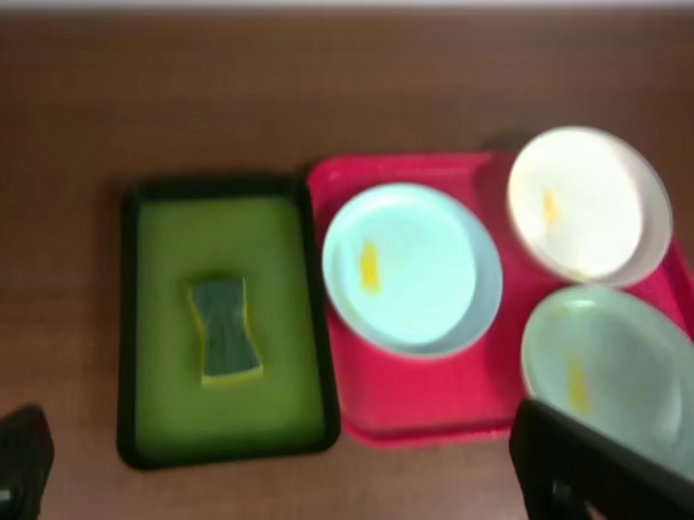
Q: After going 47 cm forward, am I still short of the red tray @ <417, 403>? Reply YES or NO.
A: NO
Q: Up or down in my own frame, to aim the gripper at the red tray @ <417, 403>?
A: Down
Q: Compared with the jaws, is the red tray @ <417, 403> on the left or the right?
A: Right
